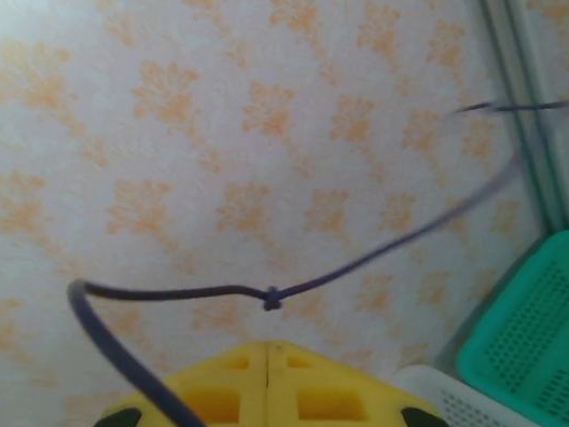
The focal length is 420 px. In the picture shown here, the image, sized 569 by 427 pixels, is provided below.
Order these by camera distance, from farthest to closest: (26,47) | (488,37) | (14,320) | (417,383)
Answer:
(417,383) > (488,37) > (14,320) > (26,47)

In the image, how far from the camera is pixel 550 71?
47.0cm

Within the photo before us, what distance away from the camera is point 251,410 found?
0.065m

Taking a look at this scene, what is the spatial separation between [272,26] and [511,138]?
350 millimetres

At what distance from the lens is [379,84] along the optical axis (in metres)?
0.426

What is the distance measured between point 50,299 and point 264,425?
0.320 meters

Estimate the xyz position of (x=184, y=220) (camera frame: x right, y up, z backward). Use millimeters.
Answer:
(-86, -6, -361)

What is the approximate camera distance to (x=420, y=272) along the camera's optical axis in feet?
1.689

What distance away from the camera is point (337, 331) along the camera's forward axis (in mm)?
472

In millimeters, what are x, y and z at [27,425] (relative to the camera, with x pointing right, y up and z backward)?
(-208, -171, -334)

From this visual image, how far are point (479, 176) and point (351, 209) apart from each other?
0.194m

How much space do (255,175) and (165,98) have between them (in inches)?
4.09

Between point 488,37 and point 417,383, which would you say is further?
point 417,383

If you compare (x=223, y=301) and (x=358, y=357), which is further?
(x=358, y=357)

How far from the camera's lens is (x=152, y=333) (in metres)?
0.369

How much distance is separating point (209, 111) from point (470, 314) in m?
0.446

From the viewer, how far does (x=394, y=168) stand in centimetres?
46.0

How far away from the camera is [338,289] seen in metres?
0.460

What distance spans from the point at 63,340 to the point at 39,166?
0.141 m

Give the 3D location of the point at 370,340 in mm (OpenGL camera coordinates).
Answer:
(100, -148, -499)

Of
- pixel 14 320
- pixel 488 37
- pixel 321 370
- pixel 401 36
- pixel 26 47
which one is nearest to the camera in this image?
pixel 321 370

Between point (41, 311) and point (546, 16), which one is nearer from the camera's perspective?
point (41, 311)

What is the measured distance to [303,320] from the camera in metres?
0.446
